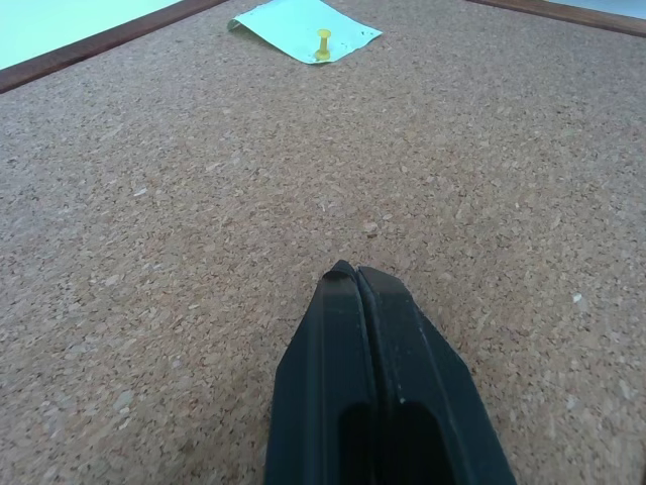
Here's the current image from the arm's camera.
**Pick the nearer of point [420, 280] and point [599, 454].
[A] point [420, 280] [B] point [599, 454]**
B

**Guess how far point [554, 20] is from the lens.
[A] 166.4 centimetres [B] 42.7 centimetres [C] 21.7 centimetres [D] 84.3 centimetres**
C

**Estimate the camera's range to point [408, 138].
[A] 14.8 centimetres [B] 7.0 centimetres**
A

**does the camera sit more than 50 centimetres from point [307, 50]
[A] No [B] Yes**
A

